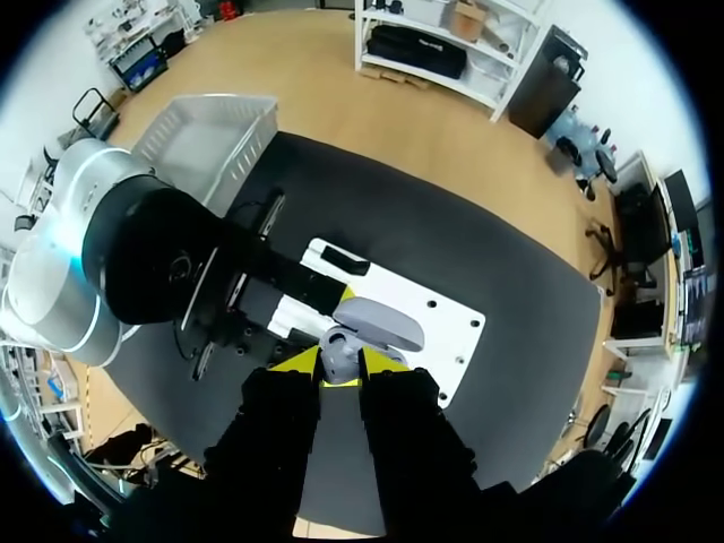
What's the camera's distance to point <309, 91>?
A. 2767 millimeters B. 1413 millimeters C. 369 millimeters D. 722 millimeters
B. 1413 millimeters
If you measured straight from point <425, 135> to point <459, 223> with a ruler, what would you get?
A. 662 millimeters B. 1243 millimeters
B. 1243 millimeters
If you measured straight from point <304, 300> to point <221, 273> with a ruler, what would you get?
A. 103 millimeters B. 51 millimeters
B. 51 millimeters
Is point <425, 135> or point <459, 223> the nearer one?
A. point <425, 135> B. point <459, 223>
B. point <459, 223>
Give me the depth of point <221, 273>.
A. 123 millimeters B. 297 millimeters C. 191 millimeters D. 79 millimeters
A. 123 millimeters
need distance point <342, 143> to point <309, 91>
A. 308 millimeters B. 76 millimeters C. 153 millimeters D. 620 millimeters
D. 620 millimeters
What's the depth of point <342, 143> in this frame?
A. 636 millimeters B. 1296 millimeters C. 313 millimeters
B. 1296 millimeters
